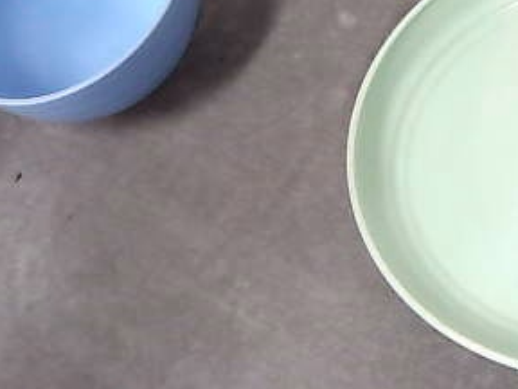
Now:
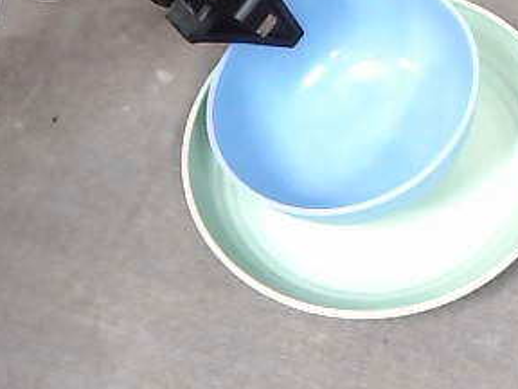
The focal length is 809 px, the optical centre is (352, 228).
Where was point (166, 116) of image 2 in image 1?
[342, 70]
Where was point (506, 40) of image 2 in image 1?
out of view
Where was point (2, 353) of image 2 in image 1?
[133, 326]
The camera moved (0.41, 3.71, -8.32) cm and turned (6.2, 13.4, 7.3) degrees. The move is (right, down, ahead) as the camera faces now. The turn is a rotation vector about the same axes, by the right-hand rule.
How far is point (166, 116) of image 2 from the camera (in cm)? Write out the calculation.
In image 1: (342, 70)
Lens distortion: small
Corrected for the turn = (342, 70) rotated by (-6.2, -13.4, -7.3) degrees = (136, 171)
Disparity in y = 171 - 116 = 55 px
Pixels from centre = 171 - 228 = -57 px
Depth = (focal length * move down - pixels from centre * move ahead) / disparity = (809 * 3.71 - (-57) * (-8.32)) / 55 = (3001.39 - 474.24) / 55 = 2527.15 / 55 = 45.9 cm
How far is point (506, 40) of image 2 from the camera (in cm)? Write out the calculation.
In image 1: out of view, so can't triangulate
Depth ~ 44.2 cm
